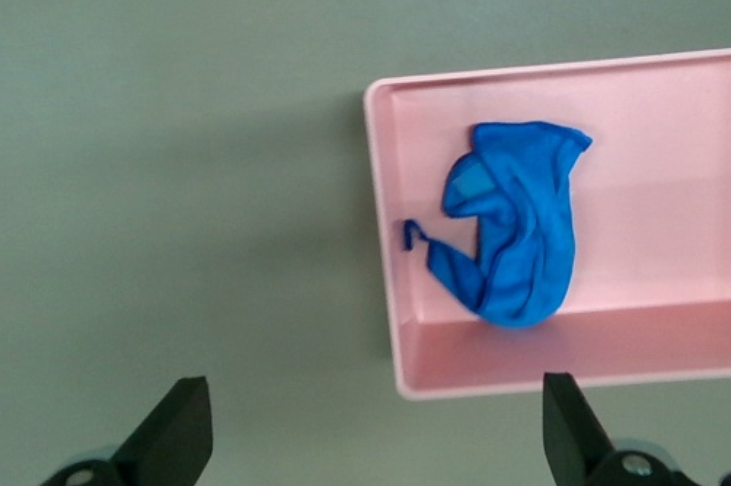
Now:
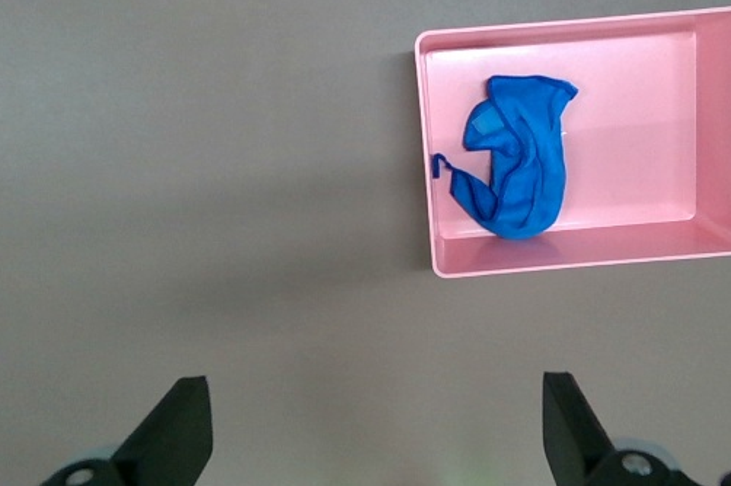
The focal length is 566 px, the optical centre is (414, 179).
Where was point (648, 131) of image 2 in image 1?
[684, 190]
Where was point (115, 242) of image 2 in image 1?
[15, 324]
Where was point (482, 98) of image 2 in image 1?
[466, 150]
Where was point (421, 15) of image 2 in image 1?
[385, 42]
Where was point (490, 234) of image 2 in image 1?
[478, 320]
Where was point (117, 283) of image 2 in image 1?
[21, 372]
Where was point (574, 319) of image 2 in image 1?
hidden
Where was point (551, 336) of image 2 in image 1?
hidden
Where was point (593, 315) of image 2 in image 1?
[608, 411]
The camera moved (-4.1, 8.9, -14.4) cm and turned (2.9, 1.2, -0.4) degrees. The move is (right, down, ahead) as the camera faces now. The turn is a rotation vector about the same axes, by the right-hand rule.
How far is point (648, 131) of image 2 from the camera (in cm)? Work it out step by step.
Match in image 1: (684, 190)
Lens distortion: small
With the camera's turn undone = (684, 190) rotated by (-2.9, -1.2, 0.4) degrees = (670, 220)
Parallax in y = 220 − 131 = 89 px
Pixels from centre = 220 − 179 = 41 px
Depth = (focal length × move down − pixels from centre × move ahead) ÷ parallax = (566 × 8.9 − 41 × (-14.4)) ÷ 89 = (5037.4 − (-590.4)) ÷ 89 = 5627.8 ÷ 89 = 63.2 cm
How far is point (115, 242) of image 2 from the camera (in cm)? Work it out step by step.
Match in image 1: (15, 324)
Lens distortion: small
With the camera's turn undone = (15, 324) rotated by (-2.9, -1.2, 0.4) degrees = (-10, 355)
Parallax in x = -10 − 115 = -125 px
Pixels from centre = -10 − 414 = -424 px
Depth = (focal length × move right − pixels from centre × move ahead) ÷ parallax = (566 × (-4.1) − (-424) × (-14.4)) ÷ (-125) = (-2320.6 − 6105.6) ÷ (-125) = -8426.2 ÷ (-125) = 67.4 cm
